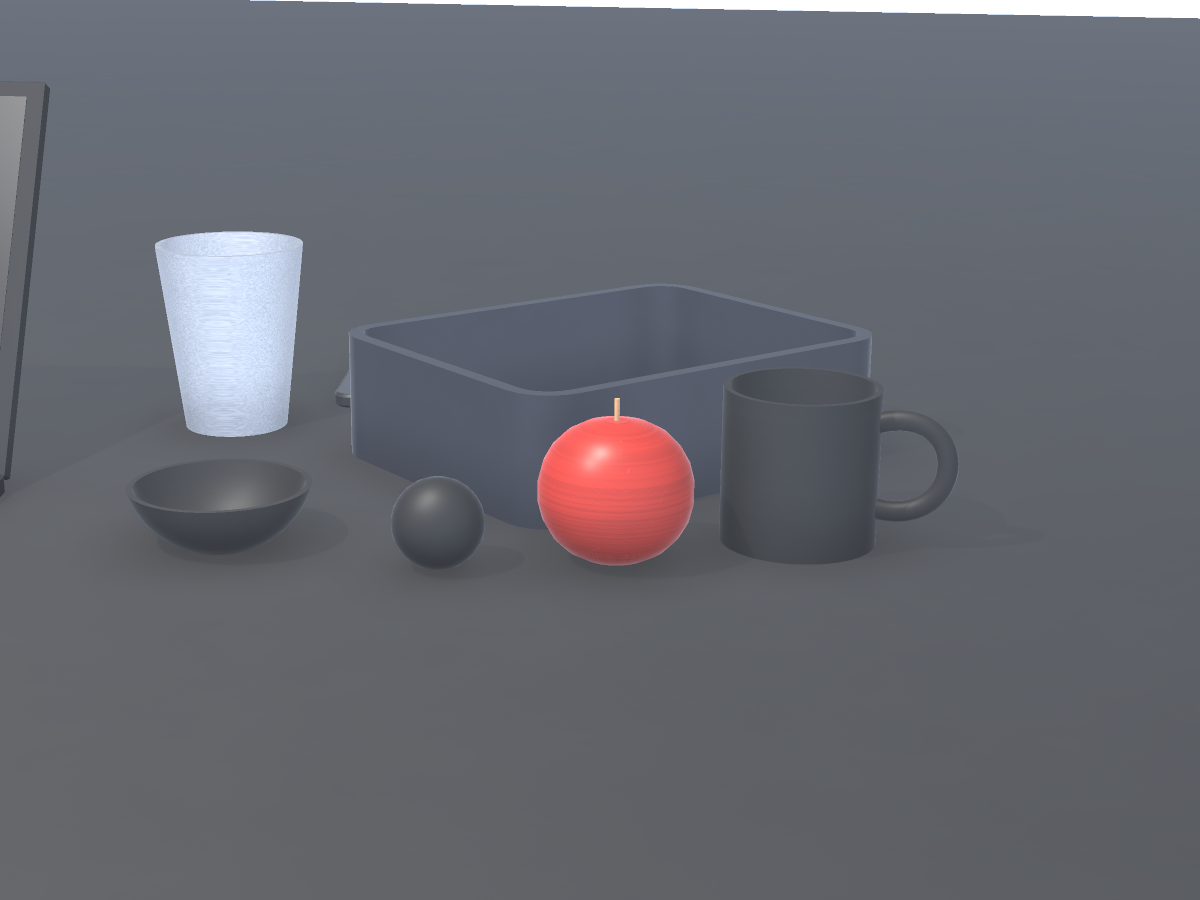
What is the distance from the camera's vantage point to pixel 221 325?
3.435ft

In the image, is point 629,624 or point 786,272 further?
point 786,272

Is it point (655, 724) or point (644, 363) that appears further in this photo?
point (644, 363)

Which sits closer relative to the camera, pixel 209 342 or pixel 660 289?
pixel 209 342

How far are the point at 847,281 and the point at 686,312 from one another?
1.332 ft

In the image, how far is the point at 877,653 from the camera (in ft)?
2.538

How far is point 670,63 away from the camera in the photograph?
356.0 centimetres

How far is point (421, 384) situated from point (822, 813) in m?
0.404

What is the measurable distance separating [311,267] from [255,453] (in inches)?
21.57

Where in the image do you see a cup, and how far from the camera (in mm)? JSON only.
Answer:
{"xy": [232, 327], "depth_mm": 1048}

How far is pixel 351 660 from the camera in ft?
2.496

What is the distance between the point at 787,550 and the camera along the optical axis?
0.875m

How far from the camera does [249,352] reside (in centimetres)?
105.7

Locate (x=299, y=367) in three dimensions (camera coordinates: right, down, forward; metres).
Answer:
(-0.196, -0.054, 1.233)

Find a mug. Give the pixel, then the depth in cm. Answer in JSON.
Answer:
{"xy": [814, 465], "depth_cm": 86.3}

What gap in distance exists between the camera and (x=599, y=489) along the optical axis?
837 mm

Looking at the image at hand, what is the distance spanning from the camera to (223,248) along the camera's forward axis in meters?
1.108

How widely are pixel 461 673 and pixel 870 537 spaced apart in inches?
9.31

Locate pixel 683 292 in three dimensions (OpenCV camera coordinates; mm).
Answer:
(51, -96, 1156)
